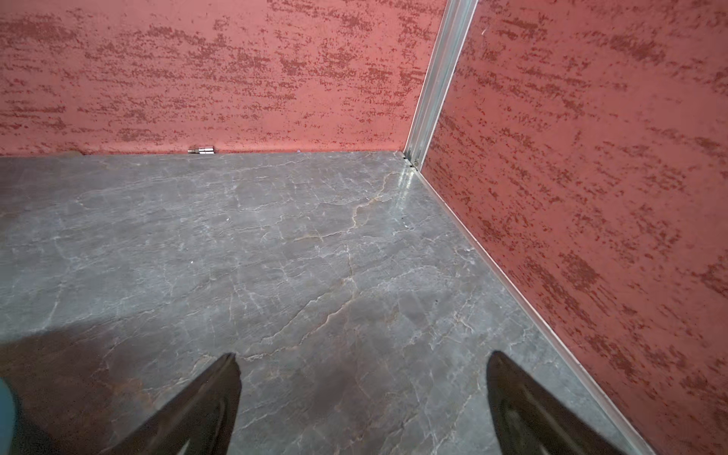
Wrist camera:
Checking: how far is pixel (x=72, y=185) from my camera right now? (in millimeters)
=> 293 mm
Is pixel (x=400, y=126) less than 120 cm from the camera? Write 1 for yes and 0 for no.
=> 1
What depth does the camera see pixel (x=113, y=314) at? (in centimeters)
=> 20.4 cm
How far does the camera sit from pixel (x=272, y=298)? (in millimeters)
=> 237 mm
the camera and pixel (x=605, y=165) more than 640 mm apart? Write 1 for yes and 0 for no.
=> 0
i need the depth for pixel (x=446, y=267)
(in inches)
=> 11.8 in
